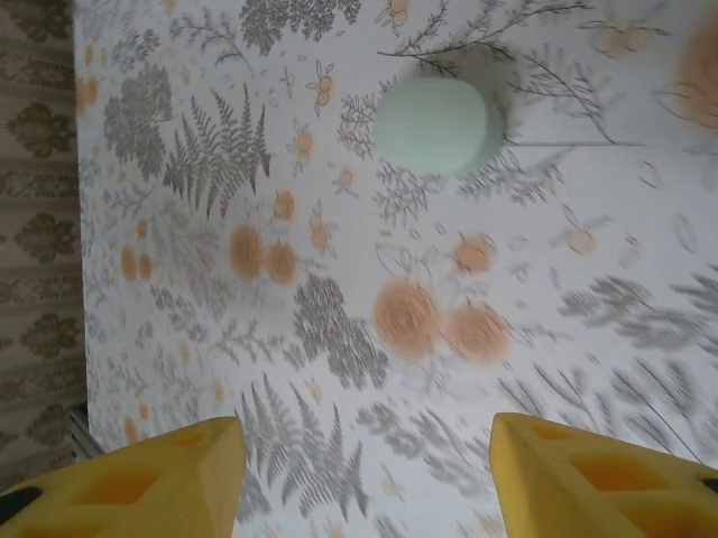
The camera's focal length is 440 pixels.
**What's the camera's distance to pixel (128, 274)? Give it in cm. A rough figure will do. Tell me briefly.**
The depth of pixel (128, 274) is 47cm.

**How far do you reckon pixel (89, 232) is from pixel (128, 274)? Give it in cm. A rough figure will do. Tell me briefly.**
Between pixel (89, 232) and pixel (128, 274), the distance is 12cm.

**What depth does the camera see pixel (244, 186) at? Give it in cm. A rough figure will do. Tell me briefly.**
Pixel (244, 186) has a depth from the camera of 32cm.

